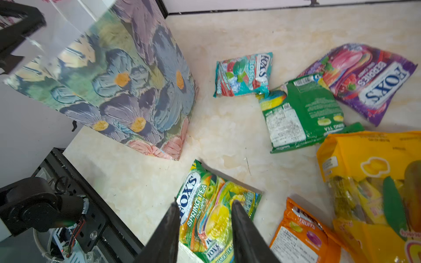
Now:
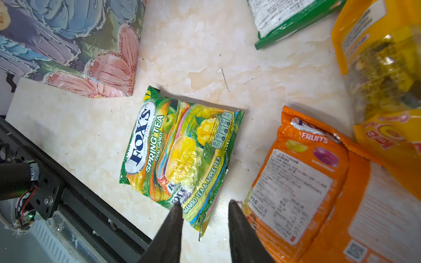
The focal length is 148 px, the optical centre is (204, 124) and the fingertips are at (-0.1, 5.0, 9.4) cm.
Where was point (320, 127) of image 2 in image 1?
[311, 216]
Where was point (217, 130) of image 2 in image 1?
[244, 204]
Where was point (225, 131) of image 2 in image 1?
[249, 206]
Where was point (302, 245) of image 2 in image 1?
out of view
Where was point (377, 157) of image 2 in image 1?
[345, 244]
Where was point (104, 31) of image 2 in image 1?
[177, 124]
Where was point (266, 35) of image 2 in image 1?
[277, 147]
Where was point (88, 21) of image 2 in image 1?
[172, 121]
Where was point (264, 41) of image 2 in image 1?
[275, 151]
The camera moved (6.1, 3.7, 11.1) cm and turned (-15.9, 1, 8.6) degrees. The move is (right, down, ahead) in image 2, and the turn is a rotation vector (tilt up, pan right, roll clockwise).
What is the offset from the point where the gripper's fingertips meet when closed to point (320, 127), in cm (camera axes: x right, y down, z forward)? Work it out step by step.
In image 1: (311, 216)
Lens distortion: small, but non-square pixels can throw off triangulation
Depth by eye ≈ 13.4 cm
Right of the camera = (x − centre x) × depth / focal length = (320 − 204) × 13.4 / 148 = 10.5 cm
Down from the camera = (y − centre y) × depth / focal length = (127 − 124) × 13.4 / 148 = 0.3 cm
From the fingertips = (right, down, depth) − fingertips = (10.5, 0.3, 13.4) − (-0.1, 5.0, 9.4) = (10.6, -4.7, 4.0) cm
Between the fingers? no
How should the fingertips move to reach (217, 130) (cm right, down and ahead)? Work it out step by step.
In image 1: (244, 204)
Lens distortion: small
With the camera's turn undone = (244, 204) rotated by (15.9, -1, -8.6) degrees = (245, 151)
Disparity in x = 245 − 217 = 28 px
Pixels from centre = 245 − 204 = 41 px
Depth = (focal length × move right − pixels from centre × move ahead) / disparity = (148 × 6.1 − 41 × 11.1) / 28 = (902.8 − 455.1) / 28 = 447.7 / 28 = 16.0 cm
Right of the camera = (x − centre x) × depth / focal length = (217 − 204) × 16.0 / 148 = 1.4 cm
Down from the camera = (y − centre y) × depth / focal length = (130 − 124) × 16.0 / 148 = 0.6 cm
From the fingertips = (right, down, depth) − fingertips = (1.4, 0.6, 16.0) − (-0.1, 5.0, 9.4) = (1.5, -4.4, 6.6) cm
Between the fingers? no
